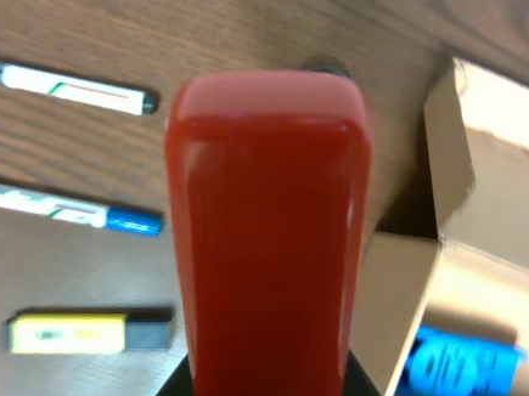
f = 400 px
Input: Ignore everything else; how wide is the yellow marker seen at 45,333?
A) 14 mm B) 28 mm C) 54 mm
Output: B) 28 mm
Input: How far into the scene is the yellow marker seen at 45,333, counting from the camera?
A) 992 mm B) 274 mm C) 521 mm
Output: B) 274 mm
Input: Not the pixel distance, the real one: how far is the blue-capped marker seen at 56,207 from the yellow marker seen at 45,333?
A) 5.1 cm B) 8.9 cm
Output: B) 8.9 cm
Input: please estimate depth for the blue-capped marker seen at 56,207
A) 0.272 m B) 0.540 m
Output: A) 0.272 m
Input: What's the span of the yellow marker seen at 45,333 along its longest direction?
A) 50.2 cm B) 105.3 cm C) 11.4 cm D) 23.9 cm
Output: C) 11.4 cm
